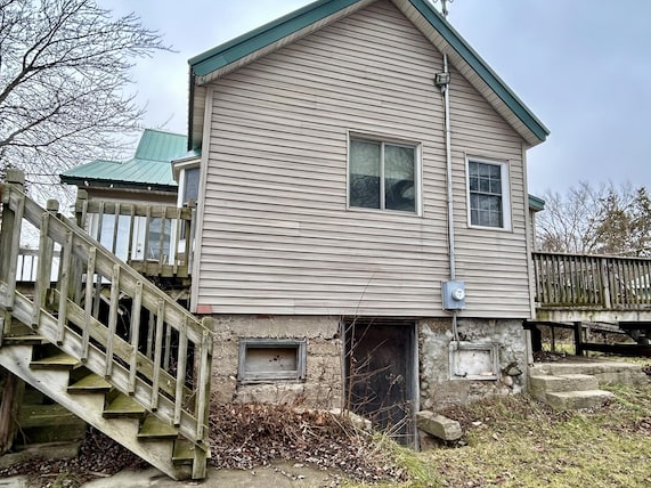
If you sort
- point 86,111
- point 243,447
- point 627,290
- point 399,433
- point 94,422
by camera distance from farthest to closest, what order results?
point 86,111, point 627,290, point 399,433, point 243,447, point 94,422

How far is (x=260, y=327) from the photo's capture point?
6.07 m

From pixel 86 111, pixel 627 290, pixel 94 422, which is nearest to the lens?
pixel 94 422

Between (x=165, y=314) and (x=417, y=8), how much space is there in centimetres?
679

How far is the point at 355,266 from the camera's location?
664 cm

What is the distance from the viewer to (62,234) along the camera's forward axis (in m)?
3.72

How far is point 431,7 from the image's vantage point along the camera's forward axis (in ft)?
24.1

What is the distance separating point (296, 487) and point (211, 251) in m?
3.42

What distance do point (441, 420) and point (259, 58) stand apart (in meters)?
6.31

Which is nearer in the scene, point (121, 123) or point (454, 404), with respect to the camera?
point (454, 404)

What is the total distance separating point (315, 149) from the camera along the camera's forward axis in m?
6.72

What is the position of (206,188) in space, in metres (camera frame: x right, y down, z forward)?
(-1.74, -0.81, 6.04)

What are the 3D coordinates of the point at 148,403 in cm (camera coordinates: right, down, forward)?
(-158, 142, 367)

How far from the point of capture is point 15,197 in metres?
3.65

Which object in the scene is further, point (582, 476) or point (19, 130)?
point (19, 130)

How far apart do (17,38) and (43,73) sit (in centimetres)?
83

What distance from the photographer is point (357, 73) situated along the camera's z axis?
717 cm

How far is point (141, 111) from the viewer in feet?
38.2

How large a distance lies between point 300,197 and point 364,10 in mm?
3729

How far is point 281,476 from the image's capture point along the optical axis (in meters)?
3.78

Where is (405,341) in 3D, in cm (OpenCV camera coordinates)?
(141, 172, 717)

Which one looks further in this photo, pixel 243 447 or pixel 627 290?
pixel 627 290

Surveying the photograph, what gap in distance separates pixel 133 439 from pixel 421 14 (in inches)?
306
